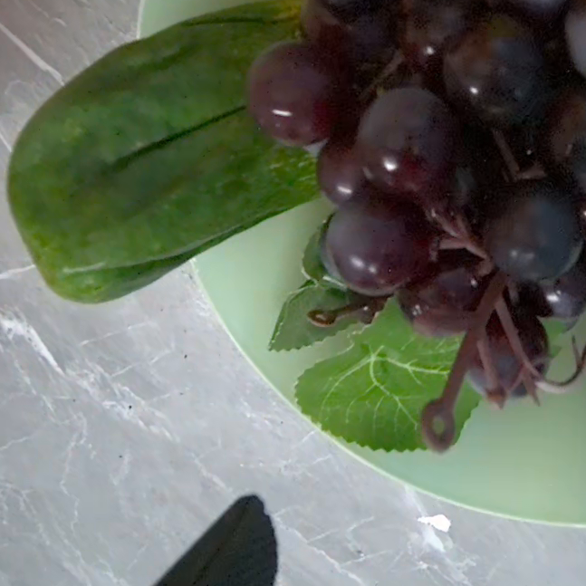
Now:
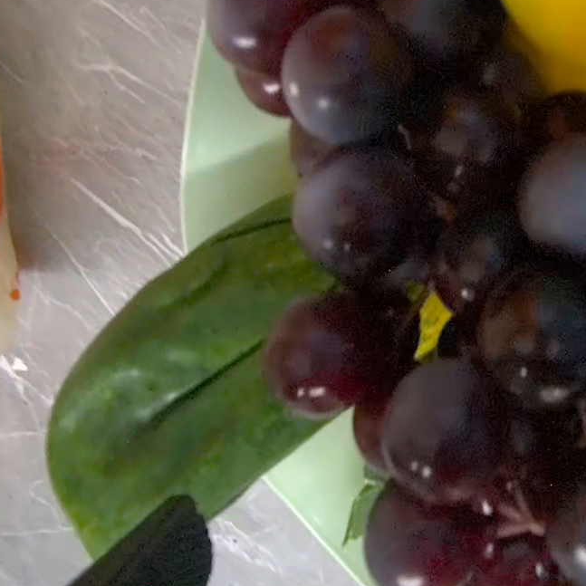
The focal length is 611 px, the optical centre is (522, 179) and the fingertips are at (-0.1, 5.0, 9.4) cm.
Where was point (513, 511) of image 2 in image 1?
[454, 229]
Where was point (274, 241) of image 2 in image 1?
[240, 35]
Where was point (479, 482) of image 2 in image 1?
[431, 187]
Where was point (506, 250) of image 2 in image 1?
[466, 15]
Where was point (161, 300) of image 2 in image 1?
[133, 61]
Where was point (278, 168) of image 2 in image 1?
out of view
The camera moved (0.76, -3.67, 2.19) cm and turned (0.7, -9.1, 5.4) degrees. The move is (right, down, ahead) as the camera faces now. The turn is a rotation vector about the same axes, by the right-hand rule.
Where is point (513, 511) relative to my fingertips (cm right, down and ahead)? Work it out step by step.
Same point in image 1: (454, 229)
Lens distortion: small
Corrected for the turn = (454, 229) rotated by (-0.7, 9.1, -5.4) degrees = (557, 238)
Disparity in y = 238 - 511 = -273 px
Pixels from centre = 238 - 179 = 59 px
Depth = (focal length * move down - pixels from centre * move ahead) / disparity = (611 * (-3.67) - 59 * 2.19) / (-273) = (-2242.37 - 129.21) / (-273) = -2371.58 / (-273) = 8.7 cm
Right of the camera: about -0.1 cm
Down from the camera: about 4.4 cm
Offset = (right, down, depth) - fingertips = (-0.1, 4.4, 8.7) - (-0.1, 5.0, 9.4) = (0.0, -0.6, -0.7) cm
Would the fingertips close on that exact spot? yes
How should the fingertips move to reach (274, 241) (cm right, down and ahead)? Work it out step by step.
Same point in image 1: (240, 35)
Lens distortion: small
Corrected for the turn = (240, 35) rotated by (-0.7, 9.1, -5.4) degrees = (340, 72)
Disparity in y = 72 - 241 = -169 px
Pixels from centre = 72 - 179 = -107 px
Depth = (focal length * move down - pixels from centre * move ahead) / disparity = (611 * (-3.67) - (-107) * 2.19) / (-169) = (-2242.37 - (-234.33)) / (-169) = -2008.04 / (-169) = 11.9 cm
Right of the camera = (x - centre x) * depth / focal length = (274 - 522) * 11.9 / 611 = -4.8 cm
Down from the camera = (y - centre y) * depth / focal length = (241 - 179) * 11.9 / 611 = 1.2 cm
Offset = (right, down, depth) - fingertips = (-4.8, 1.2, 11.9) - (-0.1, 5.0, 9.4) = (-4.7, -3.8, 2.5) cm
Would the fingertips close on that exact spot? no
